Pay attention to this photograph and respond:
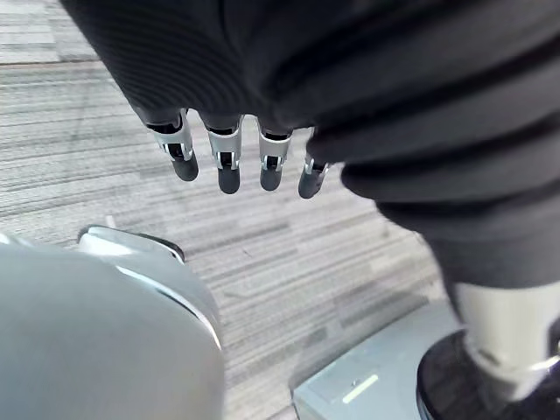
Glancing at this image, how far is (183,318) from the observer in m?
0.134

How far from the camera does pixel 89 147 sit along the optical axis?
52.6 cm

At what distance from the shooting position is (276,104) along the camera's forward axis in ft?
0.221

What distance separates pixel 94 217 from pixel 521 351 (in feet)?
2.042

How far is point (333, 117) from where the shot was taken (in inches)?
2.46

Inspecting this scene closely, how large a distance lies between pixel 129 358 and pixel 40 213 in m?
0.553

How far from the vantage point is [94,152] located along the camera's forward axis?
1.731ft

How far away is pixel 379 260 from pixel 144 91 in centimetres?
76.6

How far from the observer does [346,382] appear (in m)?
0.619

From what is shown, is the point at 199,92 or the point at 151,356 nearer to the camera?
the point at 199,92

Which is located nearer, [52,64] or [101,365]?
[101,365]

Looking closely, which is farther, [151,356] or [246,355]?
[246,355]

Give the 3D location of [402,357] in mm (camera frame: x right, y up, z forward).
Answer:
(271, -329, 625)

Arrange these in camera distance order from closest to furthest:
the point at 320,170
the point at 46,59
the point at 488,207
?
the point at 488,207 → the point at 320,170 → the point at 46,59

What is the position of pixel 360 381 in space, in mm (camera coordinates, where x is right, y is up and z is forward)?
(166, -371, 604)

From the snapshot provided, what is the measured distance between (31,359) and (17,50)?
2.326 ft

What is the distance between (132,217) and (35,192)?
6.43 inches

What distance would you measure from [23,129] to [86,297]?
0.600 meters

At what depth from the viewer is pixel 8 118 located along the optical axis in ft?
1.579

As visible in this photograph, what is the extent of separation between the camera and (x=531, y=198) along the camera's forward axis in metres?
0.061

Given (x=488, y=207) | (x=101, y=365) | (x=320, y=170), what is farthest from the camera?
(x=320, y=170)

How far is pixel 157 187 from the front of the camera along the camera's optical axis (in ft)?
1.849

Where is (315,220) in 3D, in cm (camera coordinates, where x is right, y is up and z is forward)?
(7.5, -0.6, 70.3)
